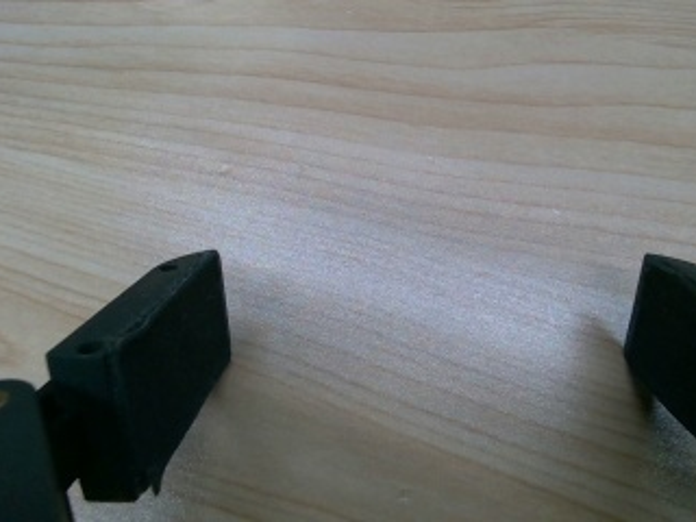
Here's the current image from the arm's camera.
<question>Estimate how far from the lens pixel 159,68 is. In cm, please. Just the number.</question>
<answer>14.2</answer>
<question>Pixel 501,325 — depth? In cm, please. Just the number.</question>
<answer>10.1</answer>
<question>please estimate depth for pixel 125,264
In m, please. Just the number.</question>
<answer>0.114</answer>
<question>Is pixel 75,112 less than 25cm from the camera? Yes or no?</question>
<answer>yes</answer>
